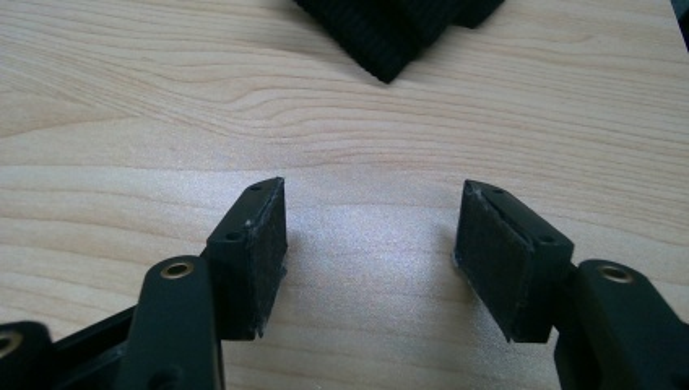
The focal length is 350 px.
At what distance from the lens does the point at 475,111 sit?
0.14 meters

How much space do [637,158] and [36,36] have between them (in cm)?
24.9

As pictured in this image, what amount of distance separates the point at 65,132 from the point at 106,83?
0.086 feet

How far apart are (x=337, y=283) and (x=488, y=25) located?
138 mm

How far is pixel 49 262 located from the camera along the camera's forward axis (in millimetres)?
104

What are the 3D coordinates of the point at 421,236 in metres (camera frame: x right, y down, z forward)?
(0.024, 0.013, 0.109)

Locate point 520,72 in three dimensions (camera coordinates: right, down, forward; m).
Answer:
(0.073, -0.051, 0.146)

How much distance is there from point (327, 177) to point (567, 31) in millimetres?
134

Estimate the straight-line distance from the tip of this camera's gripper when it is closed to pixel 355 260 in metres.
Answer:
0.02

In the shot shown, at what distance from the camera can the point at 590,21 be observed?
164 mm

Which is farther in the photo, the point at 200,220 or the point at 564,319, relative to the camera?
the point at 200,220

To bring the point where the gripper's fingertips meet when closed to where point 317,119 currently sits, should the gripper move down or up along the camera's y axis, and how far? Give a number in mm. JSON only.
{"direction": "up", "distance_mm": 35}

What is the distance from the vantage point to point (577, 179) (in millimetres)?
119

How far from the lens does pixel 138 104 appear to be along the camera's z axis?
13.6 cm

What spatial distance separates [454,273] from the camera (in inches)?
4.04

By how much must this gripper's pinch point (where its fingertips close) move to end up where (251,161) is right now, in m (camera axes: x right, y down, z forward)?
(-0.041, -0.018, 0.010)

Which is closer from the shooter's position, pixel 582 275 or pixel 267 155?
pixel 582 275

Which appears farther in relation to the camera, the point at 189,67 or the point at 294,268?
the point at 189,67

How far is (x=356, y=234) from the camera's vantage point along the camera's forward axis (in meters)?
0.11

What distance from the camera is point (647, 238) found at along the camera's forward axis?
10.9 cm

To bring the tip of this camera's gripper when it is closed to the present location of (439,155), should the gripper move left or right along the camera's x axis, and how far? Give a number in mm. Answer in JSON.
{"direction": "right", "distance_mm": 25}

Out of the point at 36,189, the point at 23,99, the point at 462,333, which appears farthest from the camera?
the point at 23,99

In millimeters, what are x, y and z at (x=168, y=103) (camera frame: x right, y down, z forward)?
(-68, -35, 136)

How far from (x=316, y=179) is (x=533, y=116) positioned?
0.283 ft

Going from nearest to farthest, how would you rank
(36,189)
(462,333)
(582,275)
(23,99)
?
(582,275) < (462,333) < (36,189) < (23,99)

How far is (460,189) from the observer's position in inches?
4.61

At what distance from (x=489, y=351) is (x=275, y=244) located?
0.206ft
